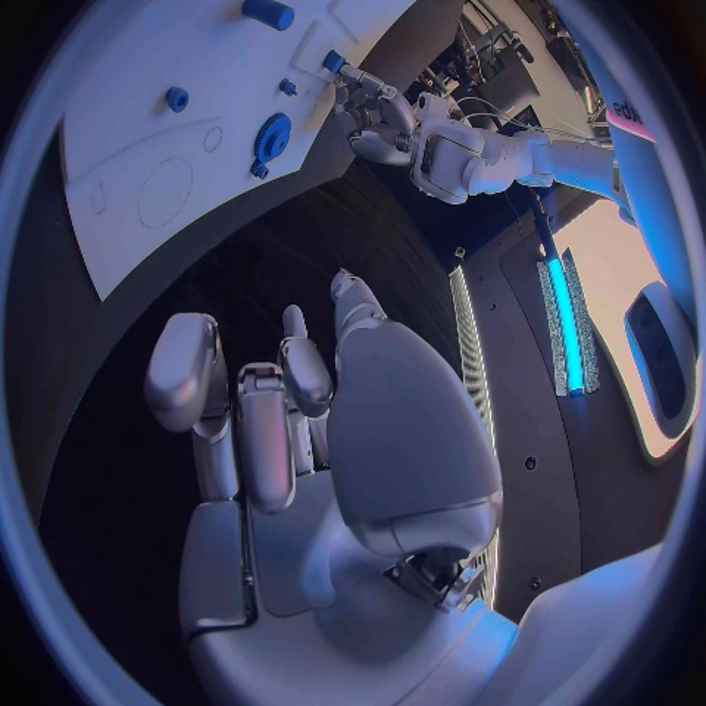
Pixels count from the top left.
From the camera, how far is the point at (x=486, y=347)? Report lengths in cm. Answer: 155.1
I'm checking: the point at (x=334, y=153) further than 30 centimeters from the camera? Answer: Yes
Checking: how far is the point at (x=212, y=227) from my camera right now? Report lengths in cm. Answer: 24.3
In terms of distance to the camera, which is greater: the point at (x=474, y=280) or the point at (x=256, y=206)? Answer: point at (x=474, y=280)
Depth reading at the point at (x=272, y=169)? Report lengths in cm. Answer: 27.0
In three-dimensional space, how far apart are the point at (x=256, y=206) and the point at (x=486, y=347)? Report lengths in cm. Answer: 189.7
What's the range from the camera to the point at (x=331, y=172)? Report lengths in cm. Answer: 57.6
